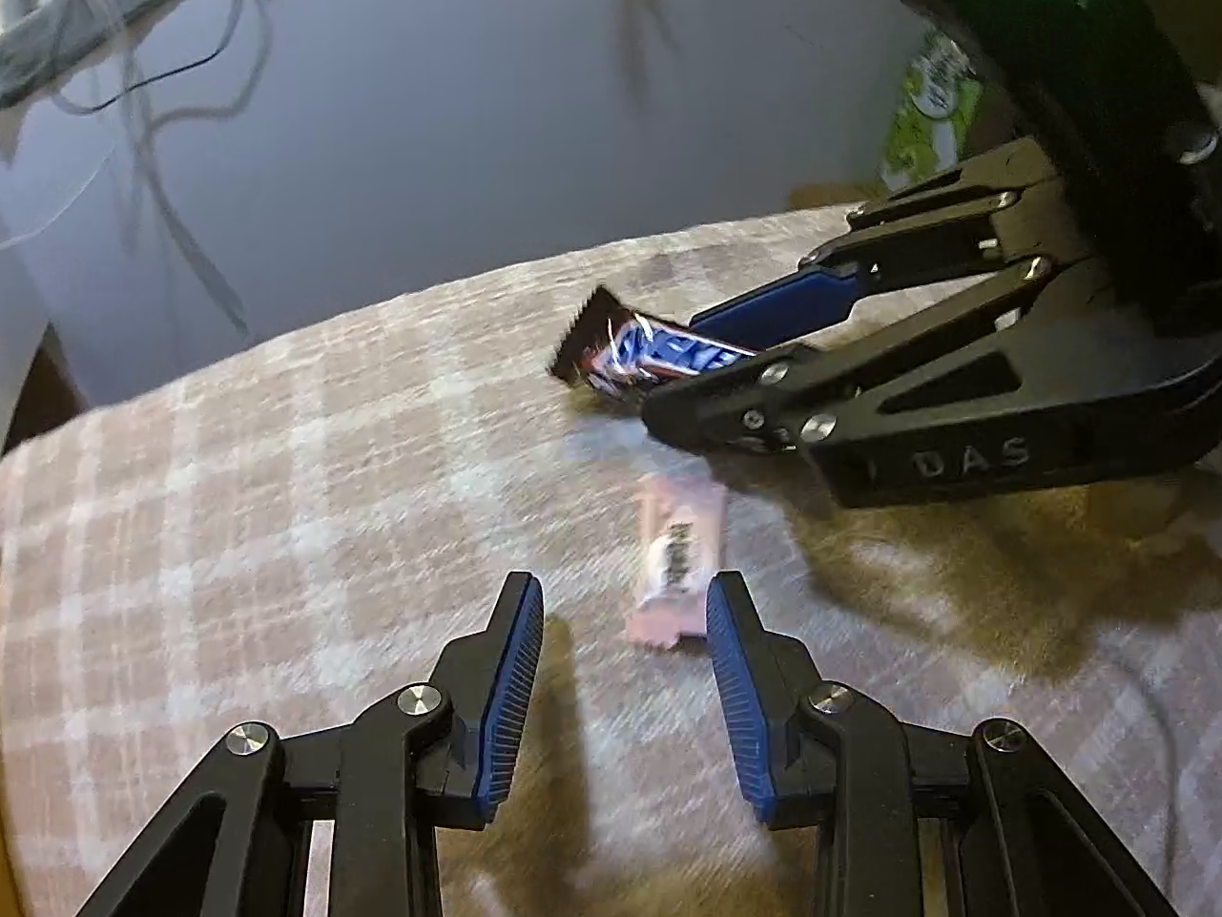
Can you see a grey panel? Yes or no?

Yes

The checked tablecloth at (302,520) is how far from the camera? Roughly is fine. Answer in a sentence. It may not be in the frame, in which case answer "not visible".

The depth is 15 cm.

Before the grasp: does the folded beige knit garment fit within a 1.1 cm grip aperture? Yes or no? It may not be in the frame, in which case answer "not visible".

not visible

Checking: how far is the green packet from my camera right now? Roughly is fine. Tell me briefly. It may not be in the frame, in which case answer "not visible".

Estimated at 65 cm.

